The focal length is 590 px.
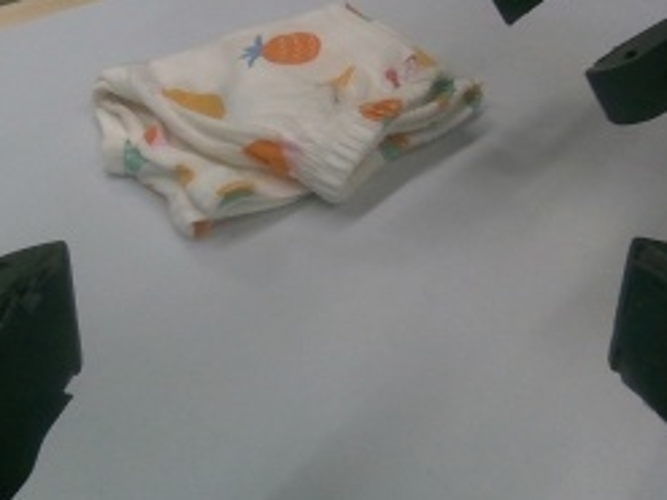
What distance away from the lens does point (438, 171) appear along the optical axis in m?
0.254

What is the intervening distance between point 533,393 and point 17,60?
317mm

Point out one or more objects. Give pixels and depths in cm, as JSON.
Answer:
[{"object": "cloth", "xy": [287, 112], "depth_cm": 25.0}]

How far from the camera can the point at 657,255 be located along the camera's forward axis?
88 mm

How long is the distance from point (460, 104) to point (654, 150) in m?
0.090

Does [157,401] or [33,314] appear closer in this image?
[33,314]

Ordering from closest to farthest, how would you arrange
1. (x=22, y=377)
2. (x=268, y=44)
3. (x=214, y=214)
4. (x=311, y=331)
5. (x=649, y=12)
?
(x=22, y=377)
(x=311, y=331)
(x=214, y=214)
(x=268, y=44)
(x=649, y=12)

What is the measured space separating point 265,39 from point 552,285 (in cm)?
19.5

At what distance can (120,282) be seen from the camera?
201 millimetres

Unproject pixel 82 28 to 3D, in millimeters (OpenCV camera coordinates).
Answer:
(-158, -140, 352)

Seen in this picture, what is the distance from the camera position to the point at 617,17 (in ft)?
1.234

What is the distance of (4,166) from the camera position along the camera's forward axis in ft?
0.811

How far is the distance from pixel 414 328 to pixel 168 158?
0.378 feet

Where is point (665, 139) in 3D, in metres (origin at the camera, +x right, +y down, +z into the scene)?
(0.151, -0.051, 0.277)

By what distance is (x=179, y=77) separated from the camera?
279 mm

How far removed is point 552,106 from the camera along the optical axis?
0.294m

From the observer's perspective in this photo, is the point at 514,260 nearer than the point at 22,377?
No

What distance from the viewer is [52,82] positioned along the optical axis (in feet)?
0.989
